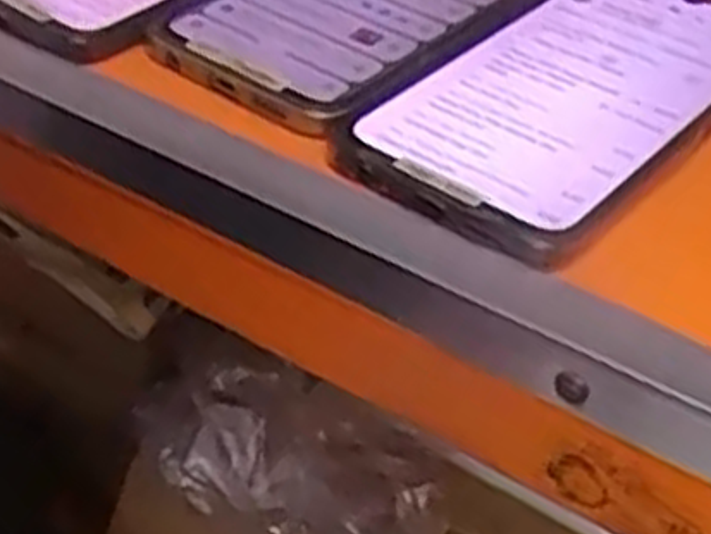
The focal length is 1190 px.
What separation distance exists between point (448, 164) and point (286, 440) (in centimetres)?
37.1

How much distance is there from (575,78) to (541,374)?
0.120 metres

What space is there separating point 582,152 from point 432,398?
0.277 ft

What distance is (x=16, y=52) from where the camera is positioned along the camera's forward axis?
37.7cm

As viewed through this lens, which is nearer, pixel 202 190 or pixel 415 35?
pixel 202 190

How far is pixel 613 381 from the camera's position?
0.295 meters

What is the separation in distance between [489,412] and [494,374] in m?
0.014

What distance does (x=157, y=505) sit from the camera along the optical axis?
2.482 feet

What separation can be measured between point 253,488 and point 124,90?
36.7 cm

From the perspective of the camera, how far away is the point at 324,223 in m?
0.322

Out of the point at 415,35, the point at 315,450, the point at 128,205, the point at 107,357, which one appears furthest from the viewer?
the point at 107,357

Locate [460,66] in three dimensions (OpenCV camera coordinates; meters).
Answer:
(0.033, -0.064, 0.385)

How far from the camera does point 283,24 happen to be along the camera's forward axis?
398 millimetres

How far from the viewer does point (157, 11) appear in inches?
15.58

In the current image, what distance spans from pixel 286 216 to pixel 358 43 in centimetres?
8.9

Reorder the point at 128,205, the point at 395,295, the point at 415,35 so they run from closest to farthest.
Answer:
the point at 395,295 → the point at 128,205 → the point at 415,35

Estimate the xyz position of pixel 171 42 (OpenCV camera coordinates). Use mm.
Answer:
(-60, -73, 385)

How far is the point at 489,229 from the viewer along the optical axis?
324 mm

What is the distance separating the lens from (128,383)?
762 millimetres

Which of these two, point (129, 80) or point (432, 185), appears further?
point (129, 80)

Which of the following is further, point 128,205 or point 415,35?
point 415,35

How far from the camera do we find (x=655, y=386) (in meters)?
0.289

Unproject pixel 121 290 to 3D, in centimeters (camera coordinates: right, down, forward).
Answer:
(-14.5, 1.4, 73.2)
